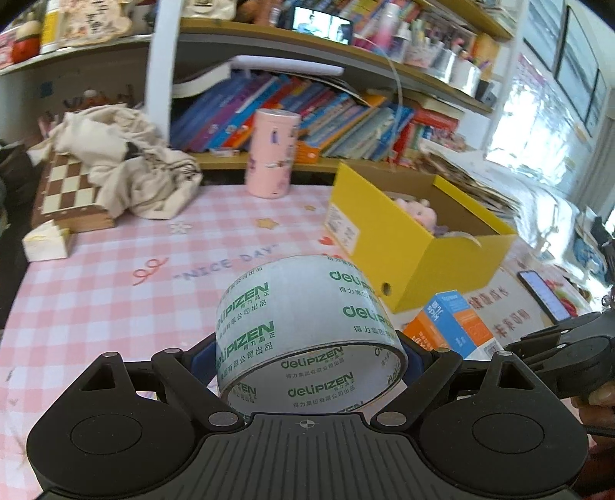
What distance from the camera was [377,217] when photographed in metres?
0.37

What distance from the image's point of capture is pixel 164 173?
42.5 centimetres

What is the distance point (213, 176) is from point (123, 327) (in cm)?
40.4

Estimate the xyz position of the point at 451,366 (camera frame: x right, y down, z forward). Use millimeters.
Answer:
(47, 33, 81)

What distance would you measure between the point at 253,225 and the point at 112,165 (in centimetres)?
25.4

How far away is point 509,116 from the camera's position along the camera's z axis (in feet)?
3.76

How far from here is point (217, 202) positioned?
0.49 metres

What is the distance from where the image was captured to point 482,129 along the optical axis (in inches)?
30.03

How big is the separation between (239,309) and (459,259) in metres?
0.32

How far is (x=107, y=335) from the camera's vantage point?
9.47 inches

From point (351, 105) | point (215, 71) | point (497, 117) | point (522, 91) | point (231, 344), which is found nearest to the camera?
point (231, 344)

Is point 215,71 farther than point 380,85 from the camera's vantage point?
No

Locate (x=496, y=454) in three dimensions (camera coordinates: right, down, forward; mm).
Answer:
(39, 39, 40)

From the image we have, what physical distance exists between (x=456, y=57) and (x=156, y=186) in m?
0.79

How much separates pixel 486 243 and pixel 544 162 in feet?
7.01

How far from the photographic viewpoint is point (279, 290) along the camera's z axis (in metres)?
0.10

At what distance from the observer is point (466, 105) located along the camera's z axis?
733 mm

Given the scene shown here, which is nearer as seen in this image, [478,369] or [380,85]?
[478,369]

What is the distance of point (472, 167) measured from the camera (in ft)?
2.55

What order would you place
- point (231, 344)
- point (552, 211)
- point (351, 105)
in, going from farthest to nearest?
point (552, 211) → point (351, 105) → point (231, 344)

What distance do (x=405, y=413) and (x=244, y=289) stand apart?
73mm

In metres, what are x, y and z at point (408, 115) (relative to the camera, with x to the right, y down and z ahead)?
(0.289, -0.436, 0.718)

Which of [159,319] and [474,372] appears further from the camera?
[159,319]
